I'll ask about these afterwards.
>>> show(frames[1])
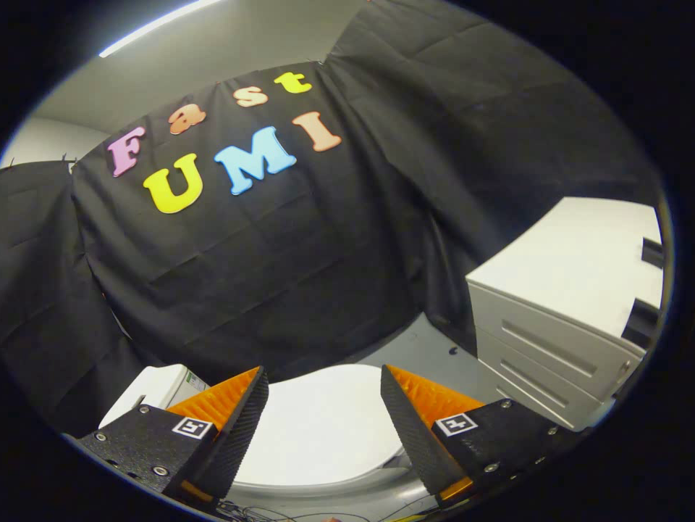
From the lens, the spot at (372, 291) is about 119.9 centimeters away.
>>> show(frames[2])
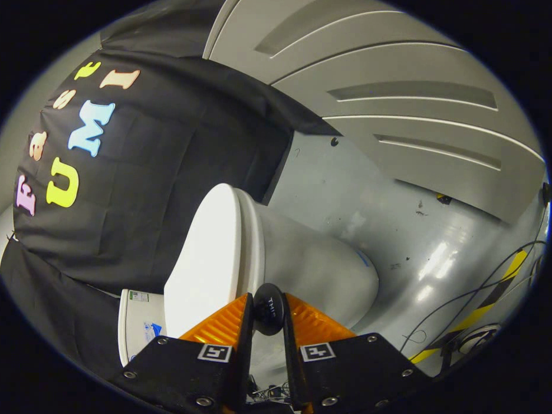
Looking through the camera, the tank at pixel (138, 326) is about 29.9 centimeters away.
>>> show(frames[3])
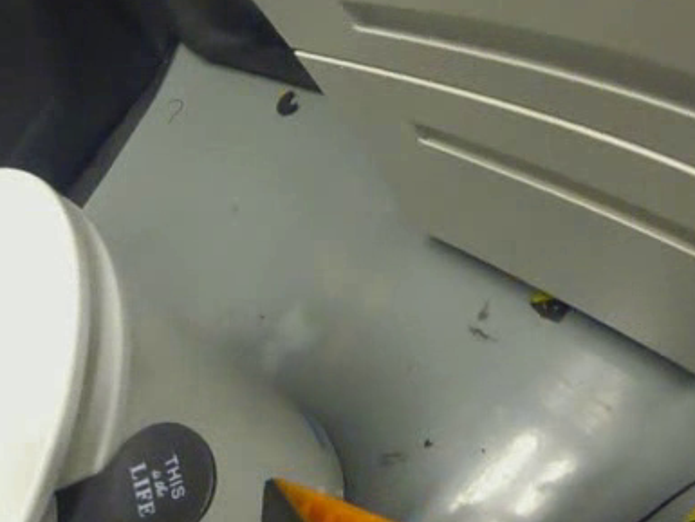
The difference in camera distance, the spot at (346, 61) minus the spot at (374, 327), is -22.3 centimeters.
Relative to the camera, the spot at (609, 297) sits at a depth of 41.6 centimeters.
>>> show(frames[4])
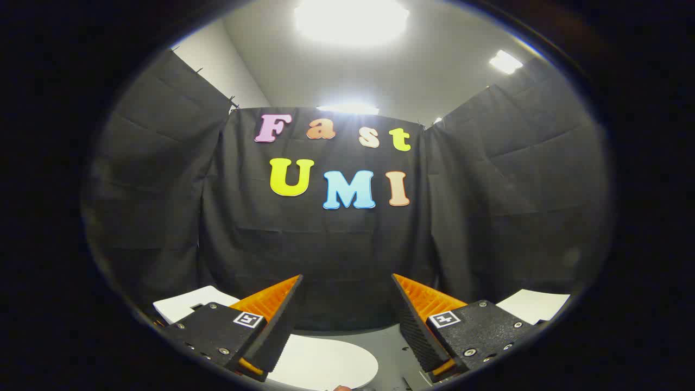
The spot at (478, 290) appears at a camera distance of 69.4 centimeters.
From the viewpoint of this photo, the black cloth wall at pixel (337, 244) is 114.0 centimeters away.
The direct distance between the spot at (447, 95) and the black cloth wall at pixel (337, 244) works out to 337.7 centimeters.
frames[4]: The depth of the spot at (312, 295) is 101.4 centimeters.
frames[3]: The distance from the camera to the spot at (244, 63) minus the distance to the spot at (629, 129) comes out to 62.6 centimeters.
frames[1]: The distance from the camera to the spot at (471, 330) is 90.5 centimeters.
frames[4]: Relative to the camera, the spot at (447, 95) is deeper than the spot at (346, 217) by 112.6 centimeters.
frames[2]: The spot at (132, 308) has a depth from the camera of 34.2 centimeters.
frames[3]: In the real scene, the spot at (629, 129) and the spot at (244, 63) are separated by 74.4 centimeters, point to point.
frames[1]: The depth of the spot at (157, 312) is 87.6 centimeters.
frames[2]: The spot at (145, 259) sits 93.2 centimeters from the camera.
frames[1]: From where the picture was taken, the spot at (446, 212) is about 95.1 centimeters away.
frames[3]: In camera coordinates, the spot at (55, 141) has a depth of 100.0 centimeters.
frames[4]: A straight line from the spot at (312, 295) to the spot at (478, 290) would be 103.6 centimeters long.
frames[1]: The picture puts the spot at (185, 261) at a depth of 94.5 centimeters.
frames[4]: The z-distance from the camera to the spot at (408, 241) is 122.4 centimeters.
